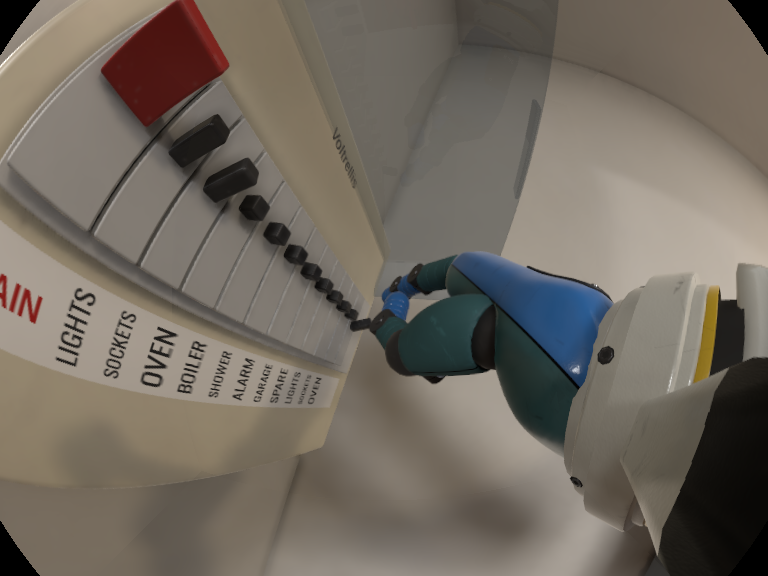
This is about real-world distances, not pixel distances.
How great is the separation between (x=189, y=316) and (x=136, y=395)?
3.9cm

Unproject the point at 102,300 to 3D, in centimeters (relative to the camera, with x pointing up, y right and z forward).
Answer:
(-0.4, -8.5, 5.0)

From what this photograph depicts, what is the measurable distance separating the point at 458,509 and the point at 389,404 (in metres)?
0.192

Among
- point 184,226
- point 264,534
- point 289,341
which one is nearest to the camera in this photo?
point 184,226

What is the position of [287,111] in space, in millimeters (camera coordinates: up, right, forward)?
(86, -47, 107)

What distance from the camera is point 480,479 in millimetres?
293

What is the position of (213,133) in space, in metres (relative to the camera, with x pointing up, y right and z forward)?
(0.040, -0.044, 0.053)

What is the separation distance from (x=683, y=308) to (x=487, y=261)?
8.0 cm

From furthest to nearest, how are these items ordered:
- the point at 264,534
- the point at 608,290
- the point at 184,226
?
the point at 608,290
the point at 264,534
the point at 184,226

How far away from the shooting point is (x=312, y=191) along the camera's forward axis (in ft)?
0.481

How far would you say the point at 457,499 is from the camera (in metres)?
0.287

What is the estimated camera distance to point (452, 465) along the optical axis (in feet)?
1.018

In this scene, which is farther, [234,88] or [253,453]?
[253,453]

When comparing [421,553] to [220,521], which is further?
[421,553]

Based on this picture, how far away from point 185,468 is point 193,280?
3.66 inches

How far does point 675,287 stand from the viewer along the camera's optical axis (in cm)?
3.1

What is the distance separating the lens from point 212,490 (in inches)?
6.94

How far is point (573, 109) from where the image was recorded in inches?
21.98

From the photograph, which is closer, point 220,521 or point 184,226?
point 184,226

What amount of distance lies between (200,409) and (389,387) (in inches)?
12.08

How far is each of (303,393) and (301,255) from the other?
0.381 ft

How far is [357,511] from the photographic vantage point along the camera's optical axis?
0.302 meters

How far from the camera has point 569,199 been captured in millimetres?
439
